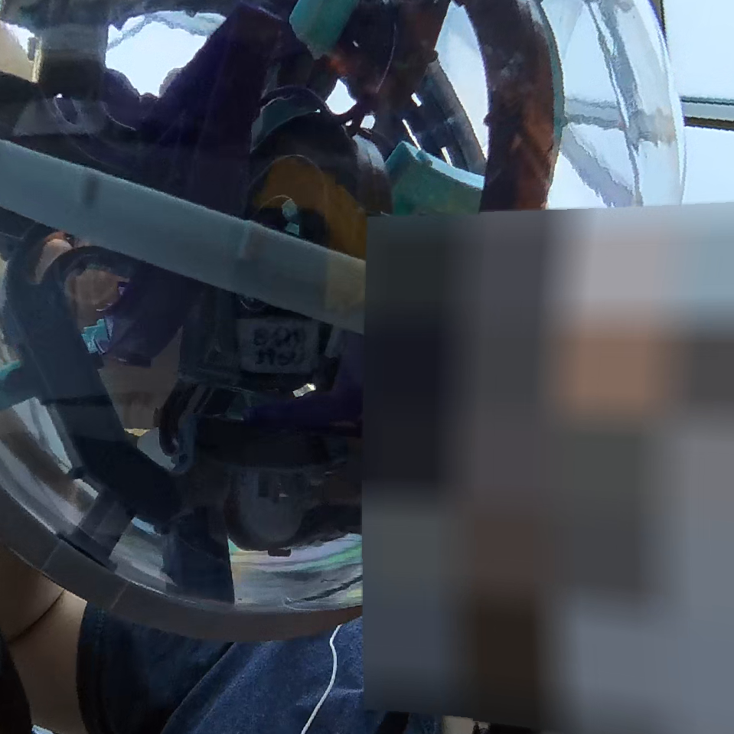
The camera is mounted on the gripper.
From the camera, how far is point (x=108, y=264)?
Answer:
9.5 cm.
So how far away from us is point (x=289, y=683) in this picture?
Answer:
29.6 cm.
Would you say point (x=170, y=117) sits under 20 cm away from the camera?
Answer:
Yes.
